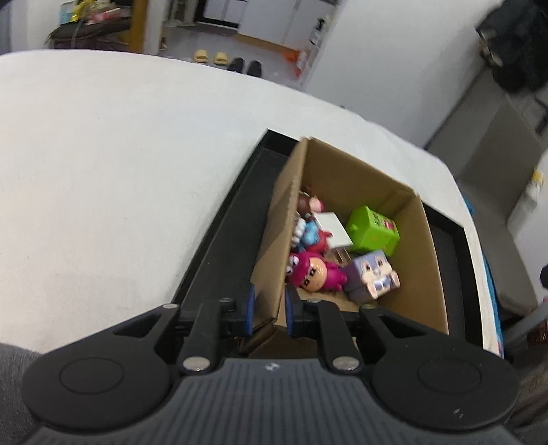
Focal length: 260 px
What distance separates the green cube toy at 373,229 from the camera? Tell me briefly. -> Maybe 27 centimeters.
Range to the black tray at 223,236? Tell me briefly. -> 27 centimeters or so.
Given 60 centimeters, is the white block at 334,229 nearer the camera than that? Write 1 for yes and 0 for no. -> 1
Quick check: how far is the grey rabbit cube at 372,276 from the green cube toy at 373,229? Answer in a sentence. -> I'd say 5 centimeters.
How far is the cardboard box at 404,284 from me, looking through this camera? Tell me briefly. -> Estimated at 25 centimeters.
